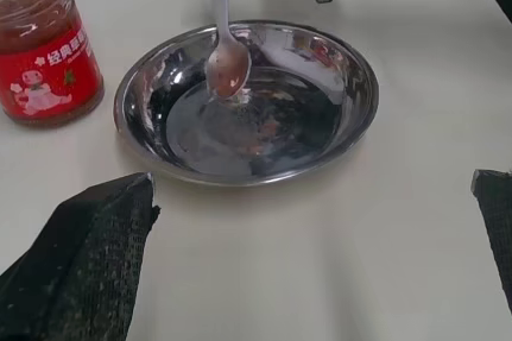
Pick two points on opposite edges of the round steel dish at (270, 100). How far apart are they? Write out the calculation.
True size: about 13.7 cm
Opposite edges: (115, 122), (377, 85)
Size in the image = sqrt((377 - 115)^2 + (122 - 85)^2) = 265 px
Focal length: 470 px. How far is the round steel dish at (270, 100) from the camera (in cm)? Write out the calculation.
Depth = focal length * true size / size in the image = 470 * 13.7 / 265 = 24.3 cm
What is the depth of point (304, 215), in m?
0.219
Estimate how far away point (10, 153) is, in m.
0.258
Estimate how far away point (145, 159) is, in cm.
22.6
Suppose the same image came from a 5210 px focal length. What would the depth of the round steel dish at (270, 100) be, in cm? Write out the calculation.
Depth = focal length * true size / size in the image = 5210 * 13.7 / 265 = 269.3 cm
